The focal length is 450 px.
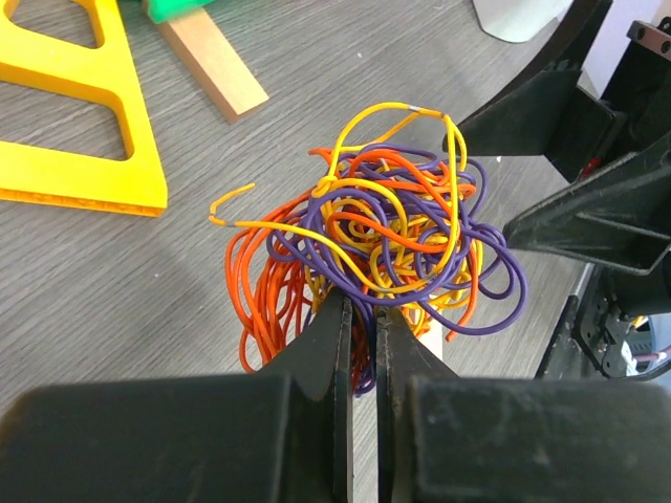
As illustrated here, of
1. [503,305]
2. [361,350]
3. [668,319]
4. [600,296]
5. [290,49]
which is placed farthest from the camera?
[668,319]

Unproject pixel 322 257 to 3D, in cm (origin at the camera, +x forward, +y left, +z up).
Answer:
(12.8, 0.3, -0.2)

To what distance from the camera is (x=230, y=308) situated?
0.24m

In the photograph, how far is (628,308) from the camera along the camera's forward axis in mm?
438

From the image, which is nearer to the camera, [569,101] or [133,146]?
[133,146]

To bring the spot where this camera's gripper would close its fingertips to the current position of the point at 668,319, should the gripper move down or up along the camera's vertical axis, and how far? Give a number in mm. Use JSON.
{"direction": "down", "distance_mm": 68}

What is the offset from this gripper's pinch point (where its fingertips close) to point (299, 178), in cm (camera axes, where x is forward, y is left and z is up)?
(13.4, 3.2, 6.4)

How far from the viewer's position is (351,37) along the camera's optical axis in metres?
0.34

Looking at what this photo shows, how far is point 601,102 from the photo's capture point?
0.25m

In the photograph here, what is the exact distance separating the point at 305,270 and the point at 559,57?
21.8cm

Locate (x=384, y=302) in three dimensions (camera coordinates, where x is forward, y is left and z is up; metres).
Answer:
(0.123, -0.013, -0.014)

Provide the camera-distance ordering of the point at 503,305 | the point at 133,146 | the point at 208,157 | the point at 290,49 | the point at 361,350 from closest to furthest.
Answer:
the point at 361,350 → the point at 133,146 → the point at 208,157 → the point at 290,49 → the point at 503,305

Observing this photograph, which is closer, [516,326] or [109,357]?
[109,357]

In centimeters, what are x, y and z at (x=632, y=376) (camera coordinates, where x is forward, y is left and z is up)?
(44.6, -31.2, -13.2)

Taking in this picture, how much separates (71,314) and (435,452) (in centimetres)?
20.5

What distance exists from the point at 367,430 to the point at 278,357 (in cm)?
19.7

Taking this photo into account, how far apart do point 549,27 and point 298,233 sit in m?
0.57

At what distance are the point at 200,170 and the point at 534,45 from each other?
0.44 m

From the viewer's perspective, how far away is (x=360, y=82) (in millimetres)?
332

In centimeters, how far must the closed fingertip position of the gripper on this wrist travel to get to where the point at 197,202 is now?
13.4

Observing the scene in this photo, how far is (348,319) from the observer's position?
4.65 inches

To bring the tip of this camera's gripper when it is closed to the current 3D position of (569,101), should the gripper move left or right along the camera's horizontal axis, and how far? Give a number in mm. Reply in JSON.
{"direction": "right", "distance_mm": 137}

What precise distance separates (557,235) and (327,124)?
166mm

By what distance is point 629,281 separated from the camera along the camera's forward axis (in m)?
0.43

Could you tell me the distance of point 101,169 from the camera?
20.7 cm

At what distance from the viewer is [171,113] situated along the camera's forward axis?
0.25 m

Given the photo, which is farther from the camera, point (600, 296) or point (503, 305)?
point (600, 296)
